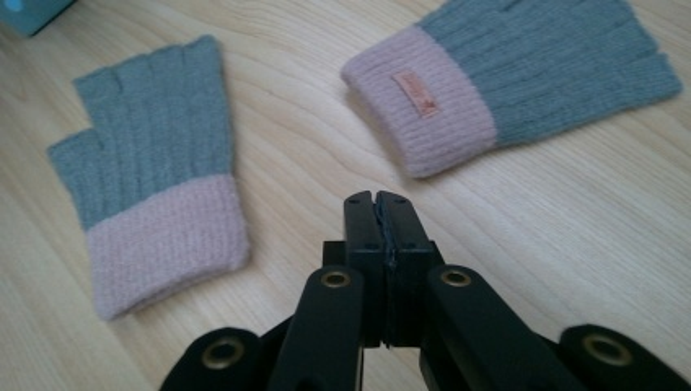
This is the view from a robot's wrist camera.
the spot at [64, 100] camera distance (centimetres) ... 23
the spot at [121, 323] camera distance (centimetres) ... 18
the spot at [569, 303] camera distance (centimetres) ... 16
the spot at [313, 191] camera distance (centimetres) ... 19
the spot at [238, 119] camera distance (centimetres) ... 21
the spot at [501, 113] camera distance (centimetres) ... 18
